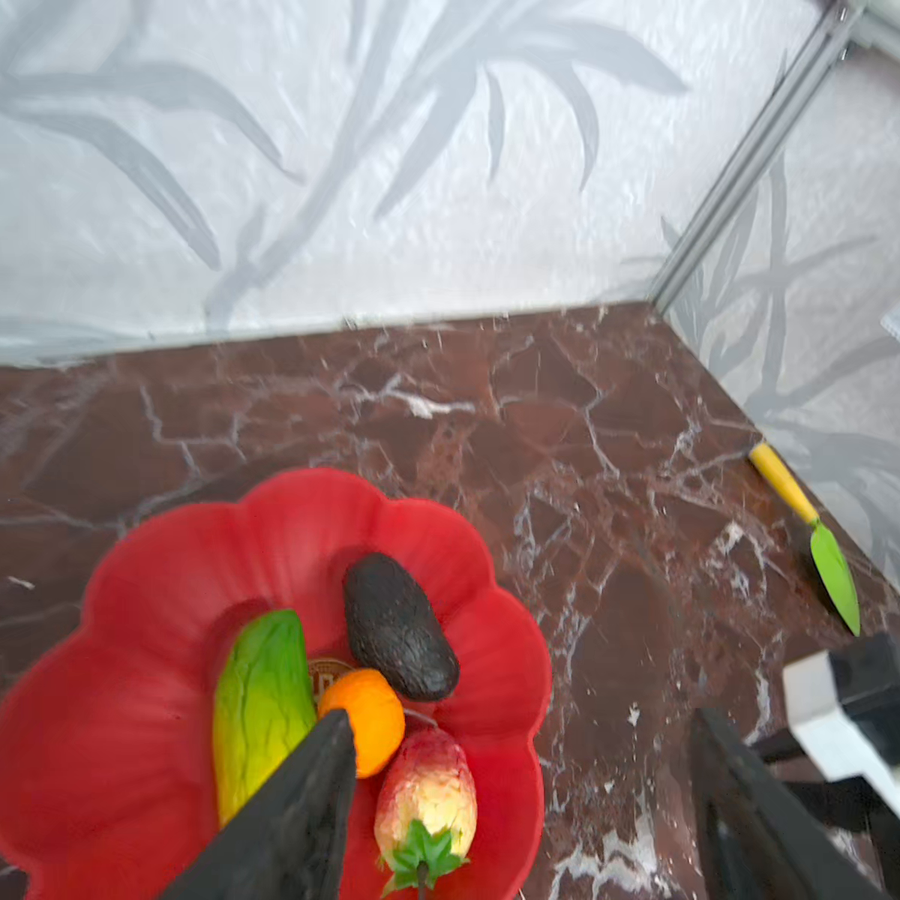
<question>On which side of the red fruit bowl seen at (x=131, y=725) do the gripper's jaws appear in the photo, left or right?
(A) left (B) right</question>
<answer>B</answer>
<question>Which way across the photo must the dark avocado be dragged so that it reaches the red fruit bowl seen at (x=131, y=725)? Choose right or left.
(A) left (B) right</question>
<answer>A</answer>
